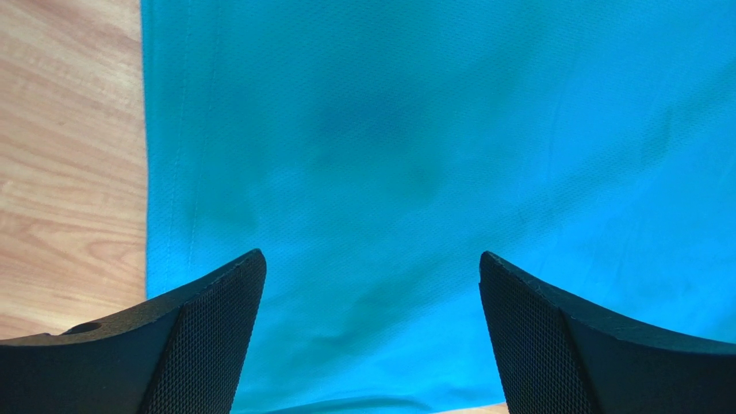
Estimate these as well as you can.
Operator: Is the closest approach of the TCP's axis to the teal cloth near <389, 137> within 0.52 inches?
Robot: no
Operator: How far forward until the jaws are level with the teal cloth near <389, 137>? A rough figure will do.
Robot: 4 centimetres
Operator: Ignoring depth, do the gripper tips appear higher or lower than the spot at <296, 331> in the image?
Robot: higher
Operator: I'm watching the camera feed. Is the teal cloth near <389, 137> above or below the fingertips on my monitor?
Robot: above
